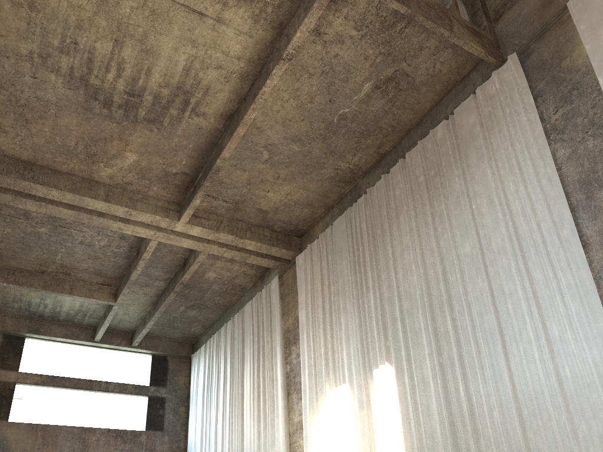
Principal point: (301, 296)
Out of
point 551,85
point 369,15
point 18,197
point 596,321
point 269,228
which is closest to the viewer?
point 596,321

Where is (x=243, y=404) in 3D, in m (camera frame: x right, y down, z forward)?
(-1.80, 3.36, 16.08)

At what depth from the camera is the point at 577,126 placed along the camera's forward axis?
775 cm

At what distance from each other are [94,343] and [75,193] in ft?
31.0

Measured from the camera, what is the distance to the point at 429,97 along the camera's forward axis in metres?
10.6

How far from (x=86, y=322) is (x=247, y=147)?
11.5 m

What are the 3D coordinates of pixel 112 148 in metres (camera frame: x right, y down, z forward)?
(-4.20, -3.28, 11.51)

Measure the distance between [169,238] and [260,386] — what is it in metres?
5.04

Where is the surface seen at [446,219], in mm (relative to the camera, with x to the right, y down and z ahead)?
(2685, -1414, 9610)

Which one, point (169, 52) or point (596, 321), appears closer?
point (596, 321)

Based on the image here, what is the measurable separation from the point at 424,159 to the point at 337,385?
5244mm

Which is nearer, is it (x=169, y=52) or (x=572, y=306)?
(x=572, y=306)

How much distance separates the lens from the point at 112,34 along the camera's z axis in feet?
29.6

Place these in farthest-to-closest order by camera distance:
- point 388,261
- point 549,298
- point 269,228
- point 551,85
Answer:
1. point 269,228
2. point 388,261
3. point 551,85
4. point 549,298

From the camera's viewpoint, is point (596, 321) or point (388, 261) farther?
point (388, 261)

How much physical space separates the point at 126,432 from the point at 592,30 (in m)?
18.5

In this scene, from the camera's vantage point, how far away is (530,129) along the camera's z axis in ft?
27.2

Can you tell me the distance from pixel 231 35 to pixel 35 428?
49.8 feet

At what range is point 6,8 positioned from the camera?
8524 mm

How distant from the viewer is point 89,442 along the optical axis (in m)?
18.8

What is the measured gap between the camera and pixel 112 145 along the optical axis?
11428mm

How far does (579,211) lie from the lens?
24.4 ft

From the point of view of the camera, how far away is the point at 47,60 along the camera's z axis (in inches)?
372
